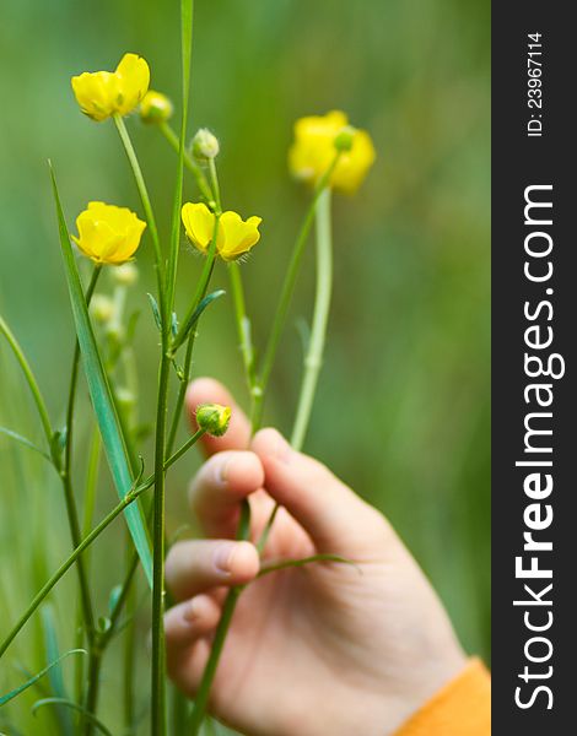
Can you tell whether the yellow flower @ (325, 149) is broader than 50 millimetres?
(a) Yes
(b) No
(b) No
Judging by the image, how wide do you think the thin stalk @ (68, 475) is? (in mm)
3 millimetres
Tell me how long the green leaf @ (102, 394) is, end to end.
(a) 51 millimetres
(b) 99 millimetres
(b) 99 millimetres
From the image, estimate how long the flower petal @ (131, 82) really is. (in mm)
14 millimetres
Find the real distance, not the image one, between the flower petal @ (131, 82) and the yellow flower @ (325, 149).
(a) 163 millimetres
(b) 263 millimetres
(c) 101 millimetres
(a) 163 millimetres
